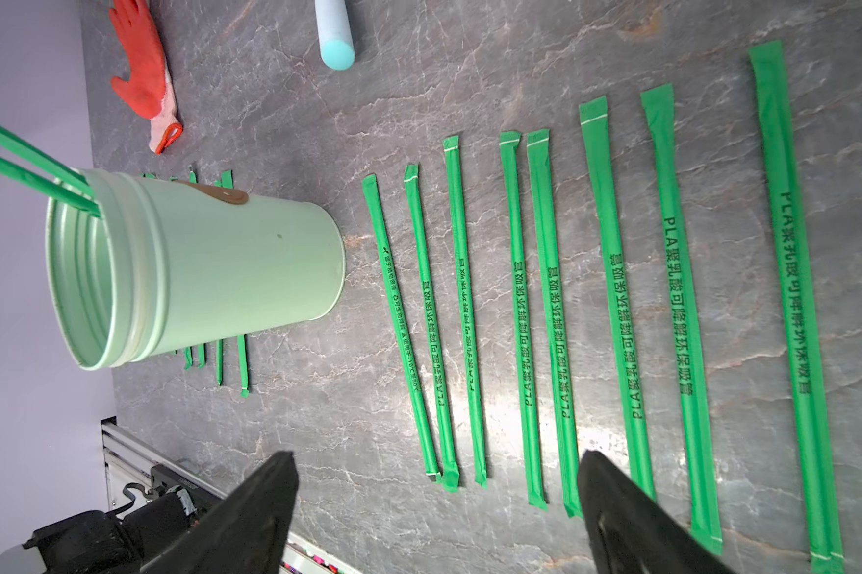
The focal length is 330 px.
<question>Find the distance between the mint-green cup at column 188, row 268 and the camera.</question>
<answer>18.7 cm.</answer>
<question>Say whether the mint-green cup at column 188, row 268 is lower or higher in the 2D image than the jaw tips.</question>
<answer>Higher.</answer>
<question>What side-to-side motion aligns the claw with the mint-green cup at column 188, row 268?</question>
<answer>Left by 14.1 cm.</answer>
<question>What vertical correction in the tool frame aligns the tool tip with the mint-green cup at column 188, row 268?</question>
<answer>Up by 1.3 cm.</answer>
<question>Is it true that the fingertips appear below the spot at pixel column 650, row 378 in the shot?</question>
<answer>Yes.</answer>
